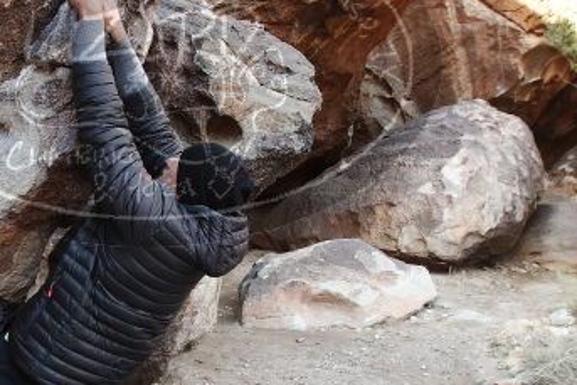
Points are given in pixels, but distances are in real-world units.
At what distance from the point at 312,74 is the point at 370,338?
1.31m

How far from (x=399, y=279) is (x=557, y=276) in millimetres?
1454

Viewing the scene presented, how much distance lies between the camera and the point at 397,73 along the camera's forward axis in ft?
24.3

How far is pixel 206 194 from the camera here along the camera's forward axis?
2526mm

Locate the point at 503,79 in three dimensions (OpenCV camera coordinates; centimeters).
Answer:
(163, -86, 726)

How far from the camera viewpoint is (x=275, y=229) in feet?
19.5

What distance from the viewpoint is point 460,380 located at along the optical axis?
391 centimetres

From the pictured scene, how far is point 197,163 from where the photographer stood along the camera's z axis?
2.50 meters

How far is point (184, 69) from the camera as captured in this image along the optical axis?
3781mm

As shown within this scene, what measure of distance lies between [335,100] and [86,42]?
408 cm

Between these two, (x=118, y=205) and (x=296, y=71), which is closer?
(x=118, y=205)

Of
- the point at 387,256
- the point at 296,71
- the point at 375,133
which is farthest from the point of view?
the point at 375,133

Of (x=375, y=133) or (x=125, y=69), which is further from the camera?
(x=375, y=133)

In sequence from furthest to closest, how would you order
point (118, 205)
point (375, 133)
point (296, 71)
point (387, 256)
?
point (375, 133), point (387, 256), point (296, 71), point (118, 205)

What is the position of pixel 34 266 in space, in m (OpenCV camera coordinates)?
(-0.80, 0.23, 2.71)

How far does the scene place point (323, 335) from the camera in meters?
4.32

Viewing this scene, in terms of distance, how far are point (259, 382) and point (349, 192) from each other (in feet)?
7.53

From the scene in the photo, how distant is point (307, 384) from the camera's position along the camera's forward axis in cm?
377

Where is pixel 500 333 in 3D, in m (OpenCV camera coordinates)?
(0.99, 0.67, 4.36)

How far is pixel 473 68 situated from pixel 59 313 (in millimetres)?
5341

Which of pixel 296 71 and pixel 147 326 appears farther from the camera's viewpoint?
pixel 296 71

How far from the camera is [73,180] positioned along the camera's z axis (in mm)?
2683

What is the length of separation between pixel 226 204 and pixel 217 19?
1.82 m
